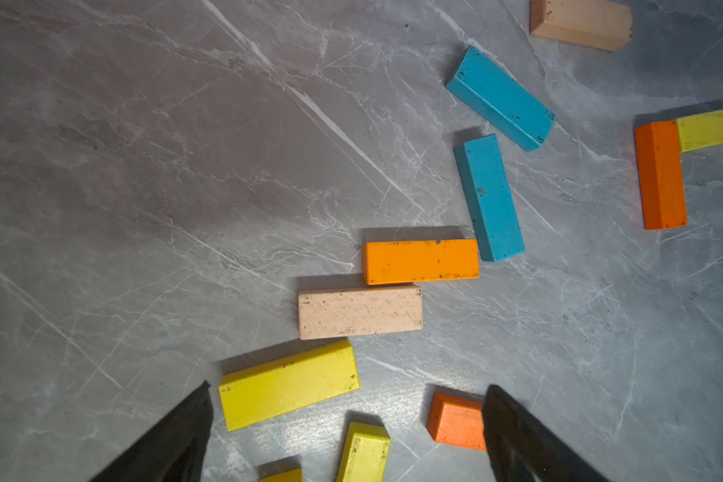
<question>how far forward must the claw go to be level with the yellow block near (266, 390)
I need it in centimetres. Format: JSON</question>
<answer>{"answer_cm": 5.8}</answer>
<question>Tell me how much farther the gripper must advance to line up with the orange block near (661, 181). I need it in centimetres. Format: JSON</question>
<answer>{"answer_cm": 17.9}</answer>
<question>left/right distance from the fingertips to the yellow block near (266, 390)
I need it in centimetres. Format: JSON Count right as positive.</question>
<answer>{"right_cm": -5.4}</answer>
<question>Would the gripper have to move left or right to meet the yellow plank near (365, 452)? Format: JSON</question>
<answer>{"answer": "right"}</answer>
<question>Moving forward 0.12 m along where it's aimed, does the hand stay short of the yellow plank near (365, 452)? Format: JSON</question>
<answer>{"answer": false}</answer>
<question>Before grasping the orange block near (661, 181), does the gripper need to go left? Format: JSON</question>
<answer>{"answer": false}</answer>
